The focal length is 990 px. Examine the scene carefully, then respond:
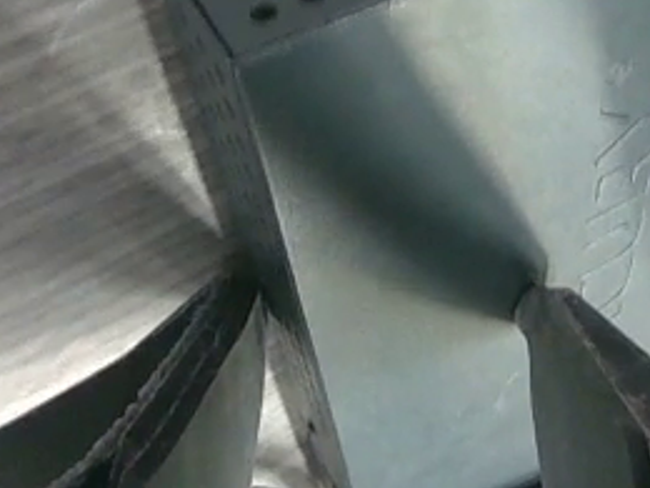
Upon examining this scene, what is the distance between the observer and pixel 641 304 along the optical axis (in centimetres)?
16.9

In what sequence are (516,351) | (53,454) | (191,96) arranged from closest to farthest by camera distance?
(53,454), (191,96), (516,351)

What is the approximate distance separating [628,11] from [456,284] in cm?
4.5

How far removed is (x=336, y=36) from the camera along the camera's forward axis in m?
0.091

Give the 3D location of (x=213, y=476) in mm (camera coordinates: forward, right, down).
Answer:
(111, -12, 25)

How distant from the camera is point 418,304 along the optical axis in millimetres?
134

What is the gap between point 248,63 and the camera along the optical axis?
0.294 ft

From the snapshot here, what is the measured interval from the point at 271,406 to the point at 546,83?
0.096 meters

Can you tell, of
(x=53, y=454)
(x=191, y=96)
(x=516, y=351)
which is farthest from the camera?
(x=516, y=351)

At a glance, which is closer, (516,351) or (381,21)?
(381,21)

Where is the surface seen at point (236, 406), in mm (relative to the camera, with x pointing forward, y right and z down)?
(124, -11, 20)

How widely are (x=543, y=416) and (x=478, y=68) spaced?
0.057 m

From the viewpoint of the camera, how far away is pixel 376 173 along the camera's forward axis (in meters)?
0.109

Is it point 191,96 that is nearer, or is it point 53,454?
point 53,454

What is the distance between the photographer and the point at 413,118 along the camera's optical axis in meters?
0.105

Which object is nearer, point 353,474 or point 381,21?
point 381,21

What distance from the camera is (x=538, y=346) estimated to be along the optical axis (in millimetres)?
138

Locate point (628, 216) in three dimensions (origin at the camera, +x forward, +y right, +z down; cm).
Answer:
(14.3, 4.5, -0.4)

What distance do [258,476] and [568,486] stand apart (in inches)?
3.85

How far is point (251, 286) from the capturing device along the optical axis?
138mm

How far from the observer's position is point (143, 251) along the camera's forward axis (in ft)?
0.455

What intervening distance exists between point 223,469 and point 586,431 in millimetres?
42

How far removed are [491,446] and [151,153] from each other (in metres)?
0.091
